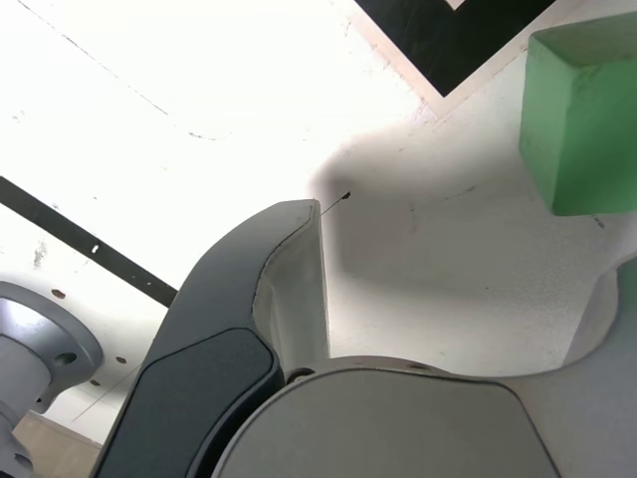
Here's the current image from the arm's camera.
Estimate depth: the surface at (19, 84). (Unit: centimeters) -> About 15.7 cm.
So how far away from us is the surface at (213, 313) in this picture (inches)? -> About 3.1 in.
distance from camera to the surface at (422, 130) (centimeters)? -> About 13.9 cm.
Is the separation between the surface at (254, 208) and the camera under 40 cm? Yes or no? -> Yes.
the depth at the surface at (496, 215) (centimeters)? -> About 15.5 cm.
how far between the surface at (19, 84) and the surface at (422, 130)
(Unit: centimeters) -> About 16.2 cm.
